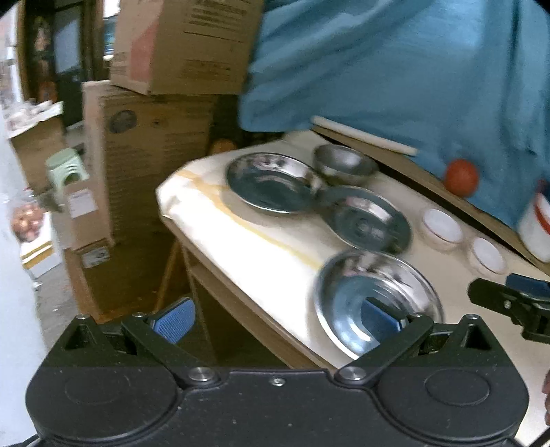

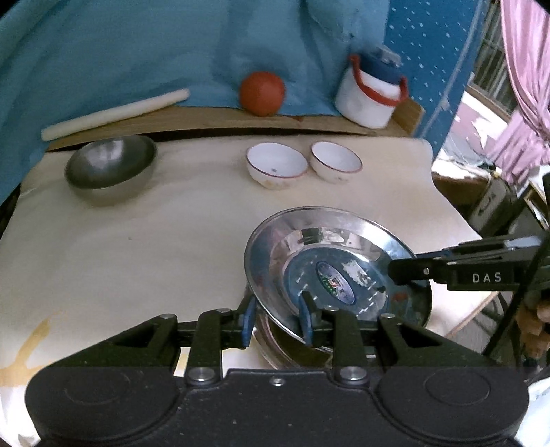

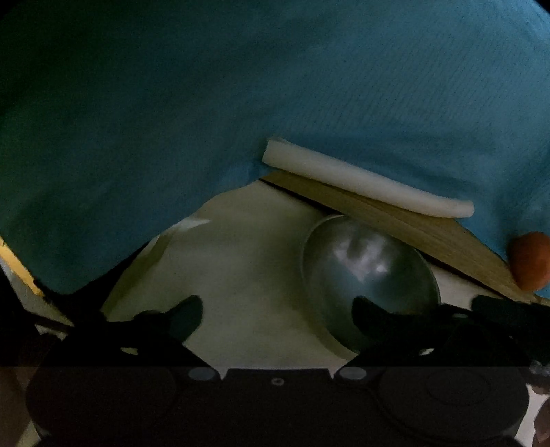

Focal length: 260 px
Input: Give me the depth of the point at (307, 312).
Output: 184 mm
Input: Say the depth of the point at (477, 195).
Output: 221 mm
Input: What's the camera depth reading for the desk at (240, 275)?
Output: 184 mm
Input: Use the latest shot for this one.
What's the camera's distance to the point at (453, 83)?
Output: 146 mm
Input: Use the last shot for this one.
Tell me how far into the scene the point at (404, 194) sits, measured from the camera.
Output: 192 mm
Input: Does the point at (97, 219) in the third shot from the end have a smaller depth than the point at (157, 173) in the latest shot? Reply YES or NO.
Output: NO
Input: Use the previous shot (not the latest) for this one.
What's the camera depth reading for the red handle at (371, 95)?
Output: 368 mm
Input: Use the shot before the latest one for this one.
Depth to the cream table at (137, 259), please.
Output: 230 mm
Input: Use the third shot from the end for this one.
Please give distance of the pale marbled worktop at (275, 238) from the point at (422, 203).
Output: 316 mm
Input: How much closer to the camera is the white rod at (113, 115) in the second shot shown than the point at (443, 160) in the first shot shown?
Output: 159 mm
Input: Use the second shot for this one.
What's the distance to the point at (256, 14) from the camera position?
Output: 277 mm
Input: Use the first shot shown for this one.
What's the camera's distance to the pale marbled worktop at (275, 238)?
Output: 341 mm
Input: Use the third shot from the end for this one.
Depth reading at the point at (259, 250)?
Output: 319 mm
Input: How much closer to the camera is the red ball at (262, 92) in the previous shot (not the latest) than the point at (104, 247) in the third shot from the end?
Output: 115 mm
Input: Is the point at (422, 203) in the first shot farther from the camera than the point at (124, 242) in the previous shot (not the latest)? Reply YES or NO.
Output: YES
